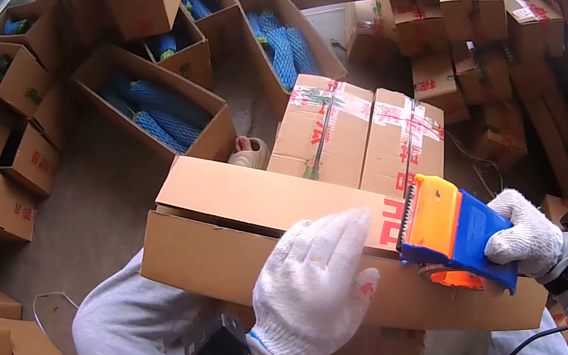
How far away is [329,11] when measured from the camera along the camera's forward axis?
1080 mm

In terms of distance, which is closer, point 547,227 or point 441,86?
point 547,227

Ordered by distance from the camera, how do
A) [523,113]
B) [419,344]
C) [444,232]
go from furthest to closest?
[523,113], [419,344], [444,232]

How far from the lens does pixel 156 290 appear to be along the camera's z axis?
17.09 inches

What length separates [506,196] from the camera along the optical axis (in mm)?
229

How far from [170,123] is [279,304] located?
1.958ft

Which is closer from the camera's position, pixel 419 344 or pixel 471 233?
pixel 471 233

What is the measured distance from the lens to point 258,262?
0.291m

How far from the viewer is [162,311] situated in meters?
0.424

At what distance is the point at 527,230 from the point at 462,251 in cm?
7.7

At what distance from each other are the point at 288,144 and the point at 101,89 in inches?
25.75

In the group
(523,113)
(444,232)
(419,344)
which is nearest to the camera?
(444,232)

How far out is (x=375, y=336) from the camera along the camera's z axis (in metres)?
0.385

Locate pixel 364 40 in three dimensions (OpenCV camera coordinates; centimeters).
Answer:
(24.6, -45.1, 87.9)

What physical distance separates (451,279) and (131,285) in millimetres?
451

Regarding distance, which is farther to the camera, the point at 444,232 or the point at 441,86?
the point at 441,86

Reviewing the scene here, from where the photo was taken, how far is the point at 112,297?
0.372 m

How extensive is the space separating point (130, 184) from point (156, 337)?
19.43 inches

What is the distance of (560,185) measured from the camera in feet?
2.135

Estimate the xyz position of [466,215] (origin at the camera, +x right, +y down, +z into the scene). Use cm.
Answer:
(13.9, 2.8, 19.9)

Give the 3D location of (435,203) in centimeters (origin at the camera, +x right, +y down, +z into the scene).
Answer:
(10.8, 1.7, 19.5)

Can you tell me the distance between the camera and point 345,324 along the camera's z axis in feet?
0.778

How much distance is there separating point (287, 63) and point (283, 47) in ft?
0.216
